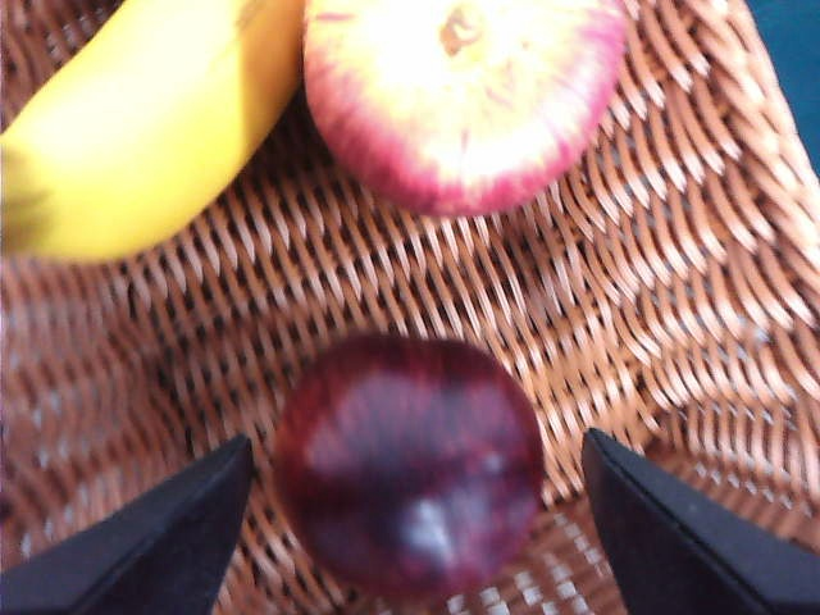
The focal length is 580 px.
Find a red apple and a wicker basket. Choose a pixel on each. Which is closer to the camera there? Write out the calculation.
Red apple: at (408, 455), depth ≈ 11.2 cm
Wicker basket: at (647, 297), depth ≈ 16.8 cm
Depths: 11.2 < 16.8
Closer to the camera: red apple
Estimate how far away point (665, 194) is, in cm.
15.1
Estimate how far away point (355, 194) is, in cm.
17.7
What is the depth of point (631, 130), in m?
0.15
